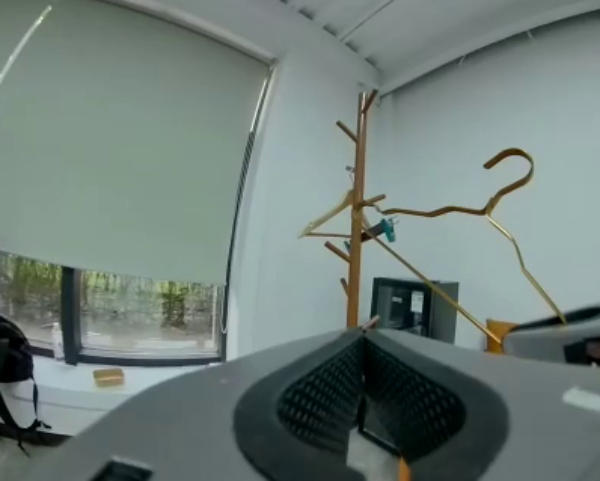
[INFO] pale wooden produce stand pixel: no pale wooden produce stand in view
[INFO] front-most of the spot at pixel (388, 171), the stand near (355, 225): stand near (355, 225)
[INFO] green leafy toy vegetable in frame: no
